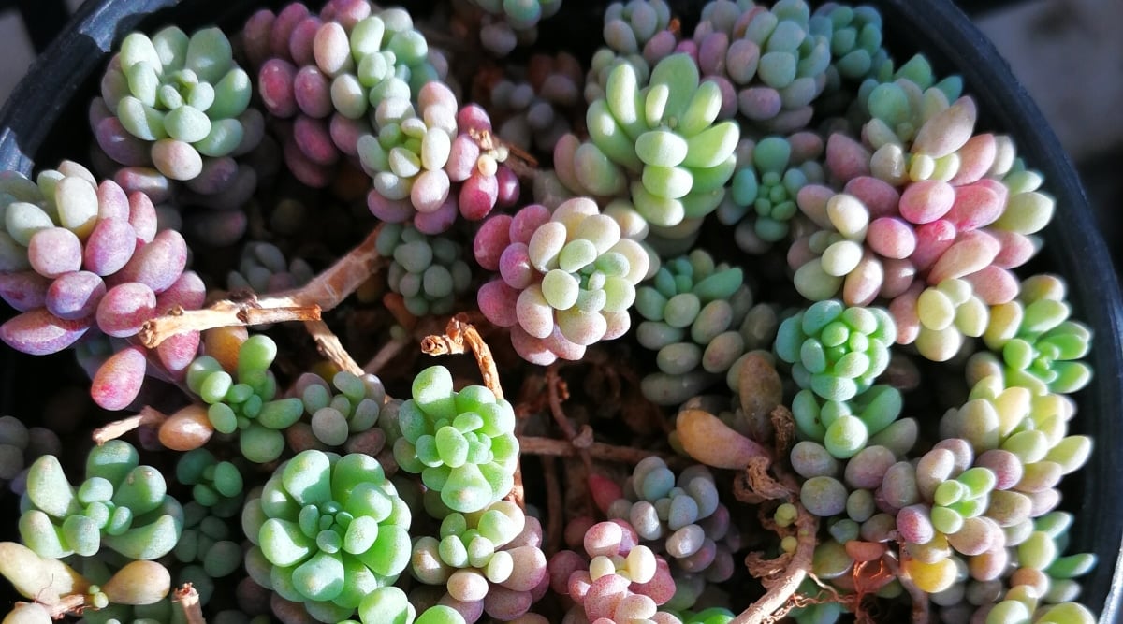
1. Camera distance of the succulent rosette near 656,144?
Around 23.7 centimeters.
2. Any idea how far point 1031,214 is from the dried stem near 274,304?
Around 12.2 centimeters.
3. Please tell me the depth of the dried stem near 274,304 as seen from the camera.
Around 24.0 centimeters.
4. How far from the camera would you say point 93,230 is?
Around 22.7 centimeters.
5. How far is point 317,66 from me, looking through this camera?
Around 25.0 centimeters.
